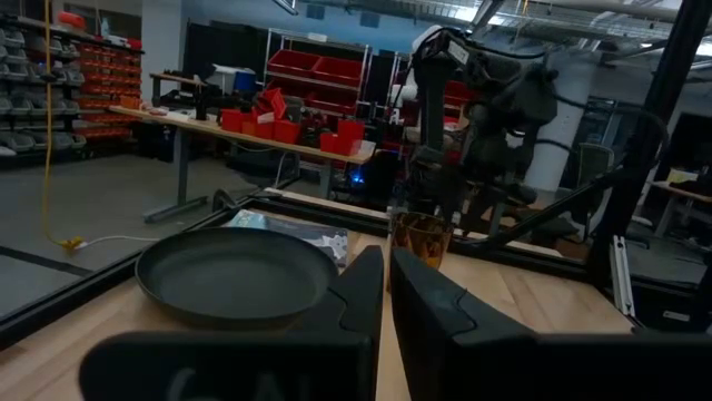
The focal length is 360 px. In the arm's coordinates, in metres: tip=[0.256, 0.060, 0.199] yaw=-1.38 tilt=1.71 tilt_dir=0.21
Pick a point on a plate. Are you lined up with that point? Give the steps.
Plate: pixel (237, 274)
Where the gripper would land if lowered vertically: below the picture
Gap right in the picture ≈ -0.149 m
Gap up in the picture ≈ 0.367 m
Picture right, in the arm's axes = (cos(yaw), sin(yaw)) = (cos(-1.38), sin(-1.38)) = (0.190, -0.982)
Picture up, in the arm's axes = (-sin(yaw), cos(yaw)) = (0.982, 0.190)
Move = gap right × picture right + gap up × picture up = -0.149 × (0.190, -0.982) + 0.367 × (0.982, 0.190) = (0.332, 0.216) m
Goal = tip + move = (0.256, 0.060) + (0.332, 0.216) = (0.588, 0.276) m
Length of the move = √(0.332² + 0.216²) = 0.396 m
Lined up (within 0.02 m)? 0.396 ≥ 0.02, so no
